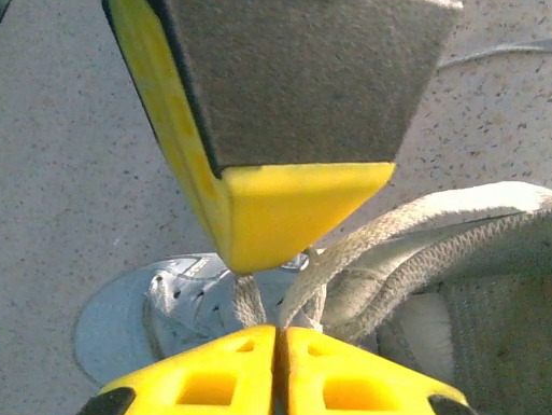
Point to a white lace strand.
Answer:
(383, 236)

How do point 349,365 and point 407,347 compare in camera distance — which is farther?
point 407,347

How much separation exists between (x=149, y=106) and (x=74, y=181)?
26.4 cm

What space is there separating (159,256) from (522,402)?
20.9 cm

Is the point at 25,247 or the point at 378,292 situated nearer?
the point at 378,292

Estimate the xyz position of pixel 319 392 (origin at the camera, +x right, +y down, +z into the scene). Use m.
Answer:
(0.007, 0.029, 0.066)

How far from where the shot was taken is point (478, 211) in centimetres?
11.5

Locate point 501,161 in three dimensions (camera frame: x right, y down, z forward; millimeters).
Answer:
(109, -22, 200)

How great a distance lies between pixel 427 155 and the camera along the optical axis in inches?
8.50

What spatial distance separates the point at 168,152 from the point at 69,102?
0.30m

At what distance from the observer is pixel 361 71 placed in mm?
70

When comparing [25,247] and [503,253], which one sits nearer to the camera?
[503,253]

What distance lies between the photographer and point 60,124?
35.3 cm

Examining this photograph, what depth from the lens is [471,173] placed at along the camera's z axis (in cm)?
20.5

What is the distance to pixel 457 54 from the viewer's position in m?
0.22

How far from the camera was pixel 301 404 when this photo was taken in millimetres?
62

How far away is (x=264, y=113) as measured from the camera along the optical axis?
64 millimetres

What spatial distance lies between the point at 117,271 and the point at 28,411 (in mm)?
115
